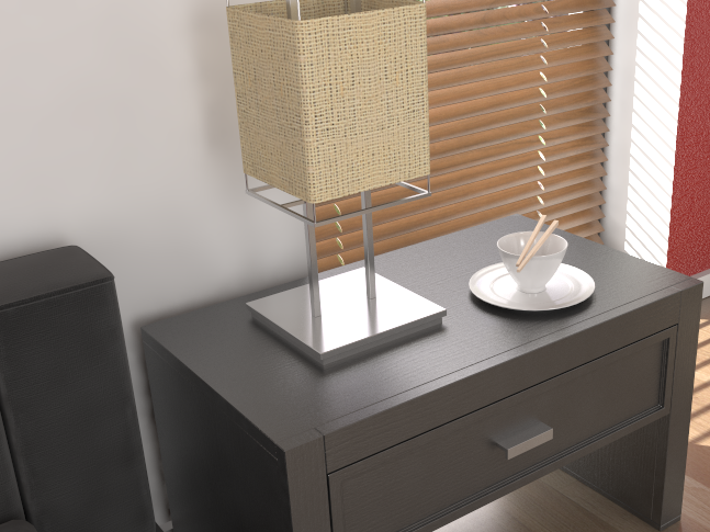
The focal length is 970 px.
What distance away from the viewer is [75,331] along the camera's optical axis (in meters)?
1.15

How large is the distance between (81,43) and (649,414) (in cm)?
94

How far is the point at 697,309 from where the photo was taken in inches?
55.2

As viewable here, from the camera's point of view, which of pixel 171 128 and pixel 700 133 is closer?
pixel 171 128

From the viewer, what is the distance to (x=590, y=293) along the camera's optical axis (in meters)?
1.35

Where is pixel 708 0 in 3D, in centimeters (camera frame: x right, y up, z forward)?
(75, 56, 204)

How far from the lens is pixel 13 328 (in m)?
1.11

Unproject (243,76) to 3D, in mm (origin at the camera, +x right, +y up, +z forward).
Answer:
(-137, 234, 1212)

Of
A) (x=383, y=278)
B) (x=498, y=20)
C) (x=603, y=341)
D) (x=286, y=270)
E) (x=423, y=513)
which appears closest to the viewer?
(x=423, y=513)

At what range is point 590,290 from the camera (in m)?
1.36

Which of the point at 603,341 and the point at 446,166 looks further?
the point at 446,166

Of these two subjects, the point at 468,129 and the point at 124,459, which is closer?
the point at 124,459

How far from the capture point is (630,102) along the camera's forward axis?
2201mm

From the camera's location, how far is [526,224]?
1.65 meters

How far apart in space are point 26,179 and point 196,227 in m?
0.25

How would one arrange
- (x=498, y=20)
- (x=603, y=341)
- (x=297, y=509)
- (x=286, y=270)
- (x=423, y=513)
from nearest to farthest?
1. (x=297, y=509)
2. (x=423, y=513)
3. (x=603, y=341)
4. (x=286, y=270)
5. (x=498, y=20)

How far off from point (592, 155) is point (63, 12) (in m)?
1.37

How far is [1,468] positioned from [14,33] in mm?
521

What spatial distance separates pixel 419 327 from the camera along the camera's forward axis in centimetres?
129

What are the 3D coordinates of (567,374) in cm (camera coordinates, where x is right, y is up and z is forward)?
(28, -14, 128)

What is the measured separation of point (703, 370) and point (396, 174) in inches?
43.1

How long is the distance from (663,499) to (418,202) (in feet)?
2.58

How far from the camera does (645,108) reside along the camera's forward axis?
217cm
